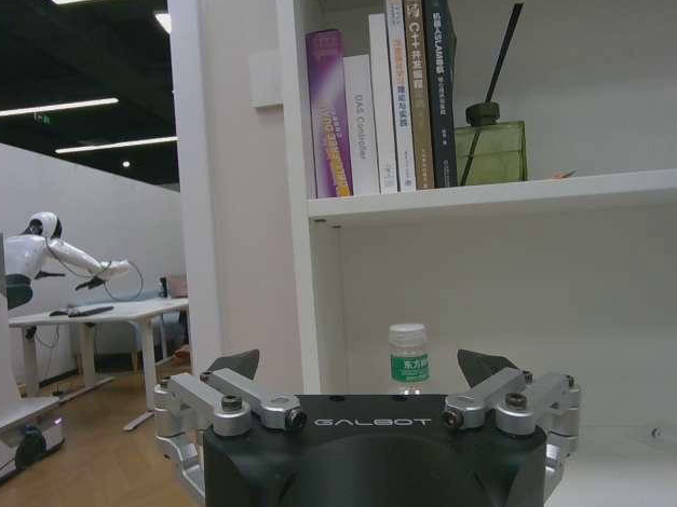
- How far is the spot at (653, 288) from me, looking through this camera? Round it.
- 62 centimeters
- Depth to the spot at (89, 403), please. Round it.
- 313 centimeters
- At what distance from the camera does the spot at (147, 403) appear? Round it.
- 299 centimeters
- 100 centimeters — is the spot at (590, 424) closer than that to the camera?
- yep
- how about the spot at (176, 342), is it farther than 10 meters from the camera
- nope
